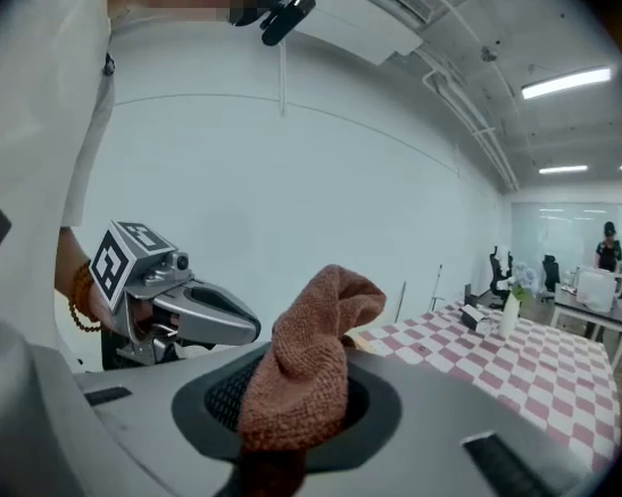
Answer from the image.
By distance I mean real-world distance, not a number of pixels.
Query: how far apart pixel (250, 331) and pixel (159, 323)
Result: about 3.3 inches
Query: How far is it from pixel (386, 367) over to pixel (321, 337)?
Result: about 1.5 inches
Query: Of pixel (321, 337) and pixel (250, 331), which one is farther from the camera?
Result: pixel (250, 331)
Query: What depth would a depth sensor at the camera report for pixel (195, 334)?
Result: about 4.7 inches
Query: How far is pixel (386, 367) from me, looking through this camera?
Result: about 2.5 inches
